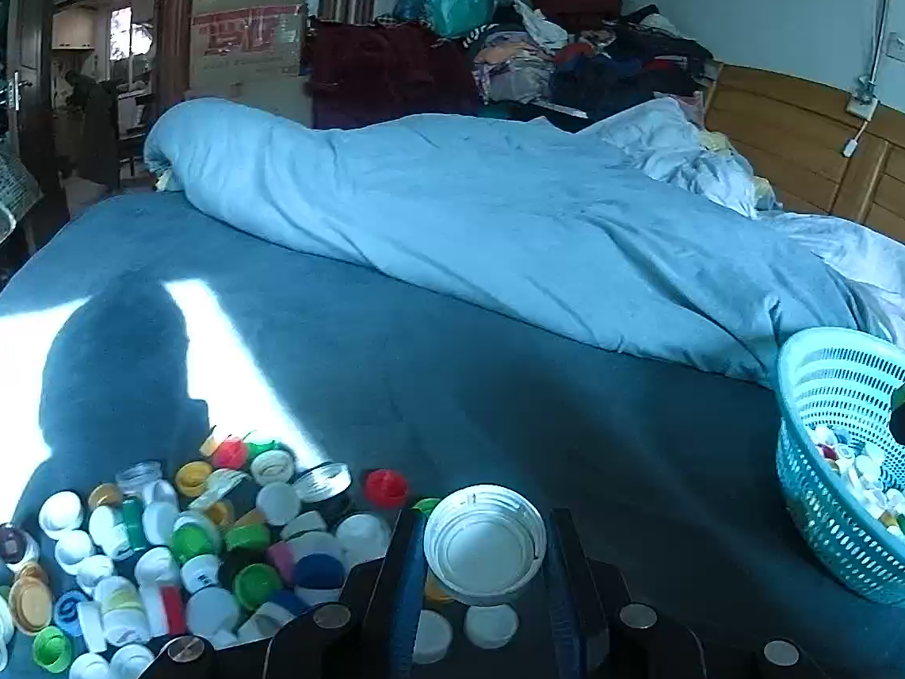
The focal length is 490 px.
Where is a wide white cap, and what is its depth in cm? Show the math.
Position in the image: (484, 542)
Edges: (442, 586), (525, 498)
Apparent size = sqrt((525 - 442)^2 + (586 - 498)^2) = 121 px
Physical size: about 2.8 cm
Distance from the camera = focal length * physical size / apparent size = 490 * 2.8 / 121 = 11.3 cm
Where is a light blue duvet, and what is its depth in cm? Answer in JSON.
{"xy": [518, 215], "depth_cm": 74.3}
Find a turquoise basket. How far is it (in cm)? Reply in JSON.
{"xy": [835, 374], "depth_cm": 46.0}
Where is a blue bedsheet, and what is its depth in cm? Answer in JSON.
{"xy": [558, 405], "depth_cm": 47.9}
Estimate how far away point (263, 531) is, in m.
0.285
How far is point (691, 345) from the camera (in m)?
0.563
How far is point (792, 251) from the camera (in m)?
0.633
